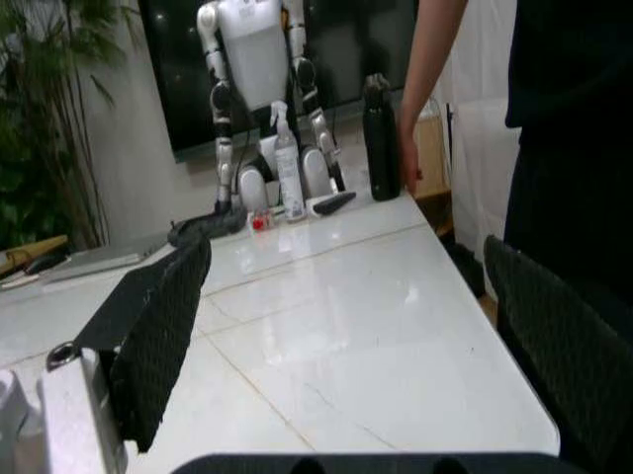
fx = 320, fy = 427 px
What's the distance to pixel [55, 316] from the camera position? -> roughly 0.63 metres
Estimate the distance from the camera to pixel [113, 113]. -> roughly 2.72 metres
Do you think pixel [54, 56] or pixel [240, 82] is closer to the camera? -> pixel [240, 82]
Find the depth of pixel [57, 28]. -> roughly 2.37 metres
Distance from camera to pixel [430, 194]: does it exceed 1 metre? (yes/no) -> yes
